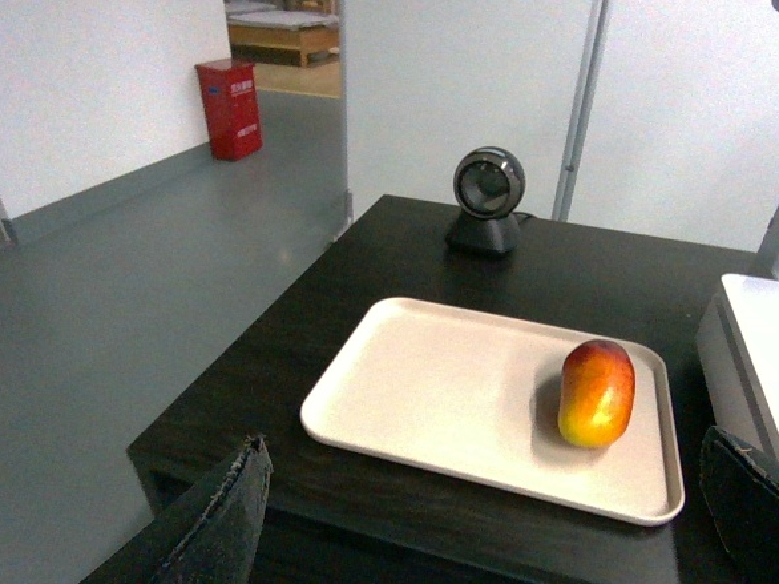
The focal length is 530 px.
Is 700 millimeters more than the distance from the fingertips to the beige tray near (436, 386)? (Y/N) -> Y
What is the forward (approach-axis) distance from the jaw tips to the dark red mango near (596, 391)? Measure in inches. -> ~10.2 inches
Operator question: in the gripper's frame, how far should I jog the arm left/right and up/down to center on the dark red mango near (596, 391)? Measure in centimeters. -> right: 11.9 centimeters; down: 18.4 centimeters
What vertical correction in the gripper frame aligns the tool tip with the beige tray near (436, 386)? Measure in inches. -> down: 8.8 inches
